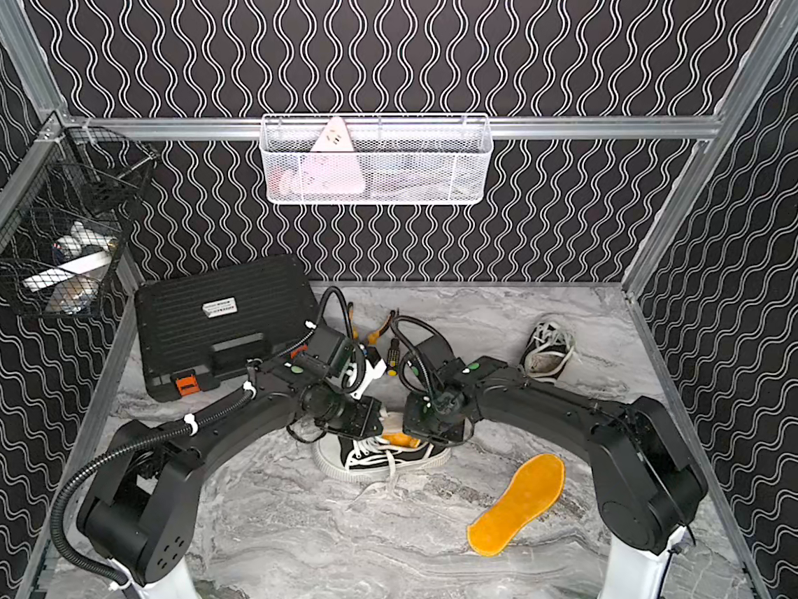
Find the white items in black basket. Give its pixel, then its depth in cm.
(71, 287), 83.9 cm
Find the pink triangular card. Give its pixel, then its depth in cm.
(320, 175), 89.6 cm
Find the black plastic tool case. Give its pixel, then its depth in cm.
(194, 330), 105.7 cm
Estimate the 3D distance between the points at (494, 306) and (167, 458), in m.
0.87
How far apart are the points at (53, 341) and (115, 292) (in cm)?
27.0
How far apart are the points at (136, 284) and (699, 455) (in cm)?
126.2
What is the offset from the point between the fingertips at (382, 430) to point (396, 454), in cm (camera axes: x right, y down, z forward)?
2.4, 4.2, 0.4
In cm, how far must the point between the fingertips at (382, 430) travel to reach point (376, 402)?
10.7
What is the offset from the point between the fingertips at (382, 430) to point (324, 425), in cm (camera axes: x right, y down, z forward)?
-9.2, -2.5, -10.5
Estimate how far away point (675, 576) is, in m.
0.82
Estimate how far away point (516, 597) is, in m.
0.81
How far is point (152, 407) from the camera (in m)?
1.02
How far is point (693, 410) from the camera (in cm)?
105.1
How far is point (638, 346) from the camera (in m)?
1.13
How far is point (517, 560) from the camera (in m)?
0.84
